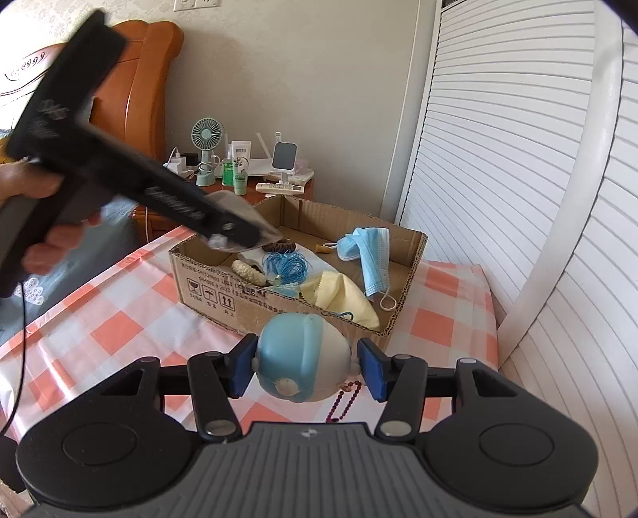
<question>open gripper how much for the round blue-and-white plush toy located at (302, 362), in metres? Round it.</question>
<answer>About 0.04 metres.</answer>
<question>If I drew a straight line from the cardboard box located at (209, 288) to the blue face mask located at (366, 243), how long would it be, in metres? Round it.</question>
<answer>That's roughly 0.20 metres.</answer>
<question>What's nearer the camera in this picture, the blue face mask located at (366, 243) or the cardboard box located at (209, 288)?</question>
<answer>That would be the cardboard box.</answer>
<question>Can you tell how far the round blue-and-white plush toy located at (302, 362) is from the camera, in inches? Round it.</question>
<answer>I'd say 4 inches.</answer>
